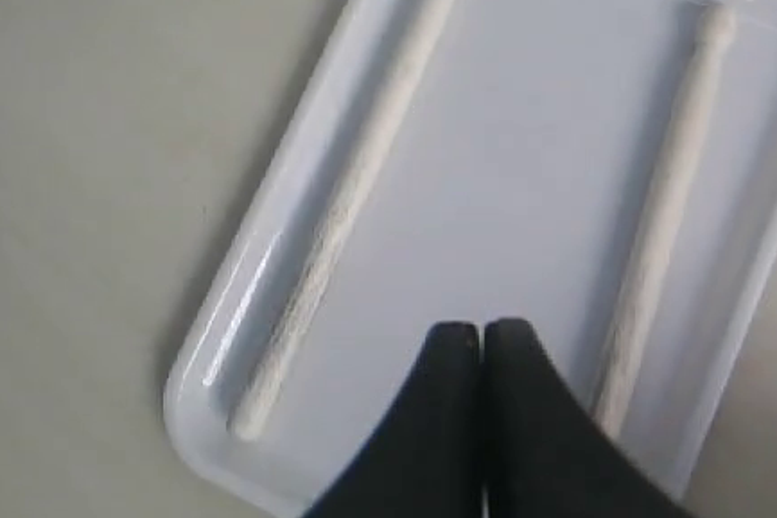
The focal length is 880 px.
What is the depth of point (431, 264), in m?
0.35
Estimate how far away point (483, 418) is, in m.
0.10
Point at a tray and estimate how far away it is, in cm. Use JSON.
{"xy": [503, 205], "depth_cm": 35.3}
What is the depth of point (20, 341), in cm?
37.6
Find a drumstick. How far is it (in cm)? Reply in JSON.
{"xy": [424, 29], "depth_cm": 37.1}
